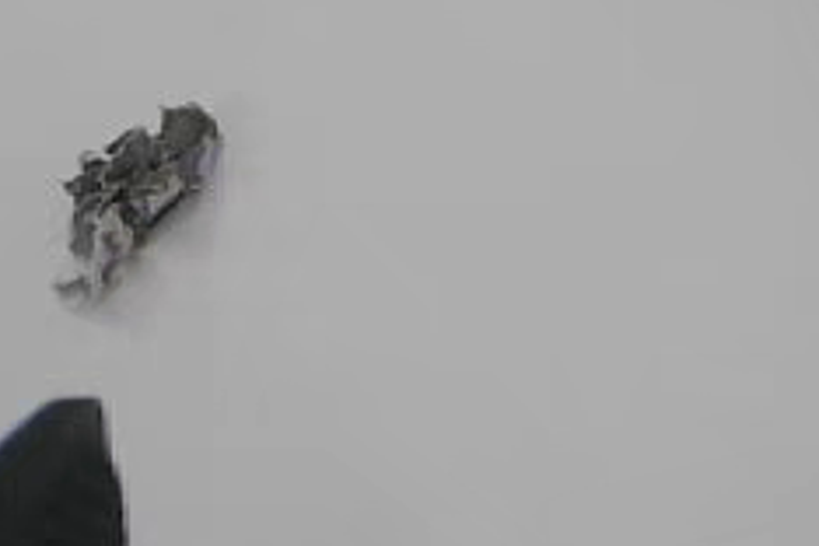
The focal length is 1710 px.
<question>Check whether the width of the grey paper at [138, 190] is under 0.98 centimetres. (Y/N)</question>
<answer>N.</answer>
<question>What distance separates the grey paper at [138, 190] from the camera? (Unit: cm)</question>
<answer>38.5 centimetres.</answer>
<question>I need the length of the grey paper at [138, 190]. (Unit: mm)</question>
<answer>47 millimetres.</answer>
